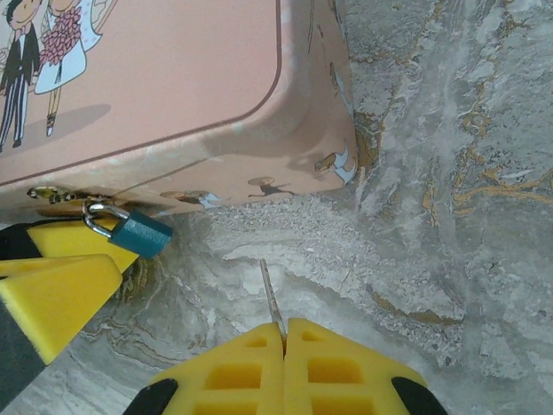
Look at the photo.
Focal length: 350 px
Prompt: Taking depth into account, what's the distance between point (530, 48) and point (535, 391)?
Response: about 0.138 m

Prompt: dist point (225, 33) to point (478, 317)?
Response: about 0.138 m

Prompt: Is point (499, 43) or is point (11, 369) the farther one from the camera?
Response: point (499, 43)

Prompt: How do point (225, 33) and point (530, 48) compare, which is closer to the camera?
Response: point (225, 33)

